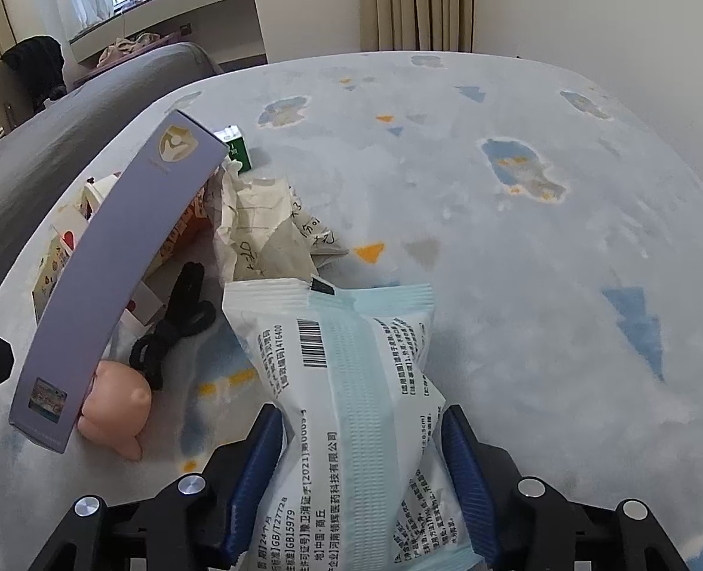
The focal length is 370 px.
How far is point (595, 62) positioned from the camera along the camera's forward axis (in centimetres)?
52.4

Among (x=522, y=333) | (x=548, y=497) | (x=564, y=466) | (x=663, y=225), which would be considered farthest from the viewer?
(x=663, y=225)

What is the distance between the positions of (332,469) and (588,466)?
103mm

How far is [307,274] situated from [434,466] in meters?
0.094

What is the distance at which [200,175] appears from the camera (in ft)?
0.431

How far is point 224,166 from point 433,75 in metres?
0.356

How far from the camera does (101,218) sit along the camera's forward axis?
11.4 cm

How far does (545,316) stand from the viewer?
6.05 inches

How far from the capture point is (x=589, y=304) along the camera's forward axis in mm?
155

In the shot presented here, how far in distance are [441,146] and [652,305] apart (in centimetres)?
18.5

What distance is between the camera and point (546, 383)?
13.3 centimetres

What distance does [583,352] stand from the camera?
5.48 inches

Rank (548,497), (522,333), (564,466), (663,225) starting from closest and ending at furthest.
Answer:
(548,497), (564,466), (522,333), (663,225)

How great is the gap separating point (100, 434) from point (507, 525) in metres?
0.145

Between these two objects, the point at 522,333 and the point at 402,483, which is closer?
the point at 402,483

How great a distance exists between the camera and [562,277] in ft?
0.552

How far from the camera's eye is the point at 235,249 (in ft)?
0.444

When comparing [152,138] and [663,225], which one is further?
[663,225]

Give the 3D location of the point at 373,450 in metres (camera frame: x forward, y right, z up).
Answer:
(0.083, 0.005, -0.040)

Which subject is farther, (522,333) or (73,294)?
(522,333)

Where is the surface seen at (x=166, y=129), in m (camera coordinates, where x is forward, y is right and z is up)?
(0.122, -0.072, 0.063)

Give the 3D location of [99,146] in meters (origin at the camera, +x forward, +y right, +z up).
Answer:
(0.602, -0.528, 0.313)

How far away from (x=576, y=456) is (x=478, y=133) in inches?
9.95
